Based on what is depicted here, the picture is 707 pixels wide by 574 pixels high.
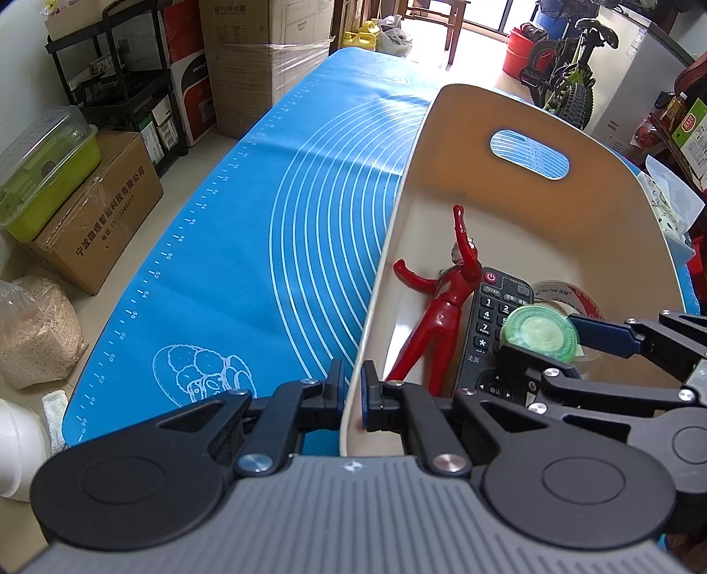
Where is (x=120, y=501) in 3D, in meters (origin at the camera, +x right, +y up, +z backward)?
(-0.043, -0.039, -0.039)

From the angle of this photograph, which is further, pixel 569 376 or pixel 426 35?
pixel 426 35

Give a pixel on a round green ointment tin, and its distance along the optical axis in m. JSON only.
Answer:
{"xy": [541, 334], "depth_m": 0.167}

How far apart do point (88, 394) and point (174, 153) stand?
0.996m

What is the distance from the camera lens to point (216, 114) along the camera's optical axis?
951 millimetres

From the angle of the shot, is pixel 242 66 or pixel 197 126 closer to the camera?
pixel 242 66

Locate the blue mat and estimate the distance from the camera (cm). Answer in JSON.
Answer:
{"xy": [274, 230], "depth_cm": 27.4}

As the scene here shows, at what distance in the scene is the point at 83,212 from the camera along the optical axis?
571 mm

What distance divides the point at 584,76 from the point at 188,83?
4.037ft

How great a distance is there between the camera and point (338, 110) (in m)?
0.376

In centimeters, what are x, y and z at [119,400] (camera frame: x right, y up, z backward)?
(-17.5, -8.3, -18.8)

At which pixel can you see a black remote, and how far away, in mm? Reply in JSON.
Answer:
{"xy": [488, 327], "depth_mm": 202}

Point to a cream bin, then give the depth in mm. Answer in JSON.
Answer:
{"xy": [442, 133], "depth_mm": 252}

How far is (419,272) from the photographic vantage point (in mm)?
264

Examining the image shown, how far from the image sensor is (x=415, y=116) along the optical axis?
15.29 inches

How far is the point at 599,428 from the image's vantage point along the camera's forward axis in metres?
0.082

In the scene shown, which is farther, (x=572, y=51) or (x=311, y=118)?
(x=572, y=51)

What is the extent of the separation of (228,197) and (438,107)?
0.202m

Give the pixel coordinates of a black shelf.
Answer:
(111, 66)

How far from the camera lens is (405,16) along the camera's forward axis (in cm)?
142.0

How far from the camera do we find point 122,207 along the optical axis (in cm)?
70.7

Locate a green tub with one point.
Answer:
(49,168)

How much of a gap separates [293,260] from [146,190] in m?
0.801
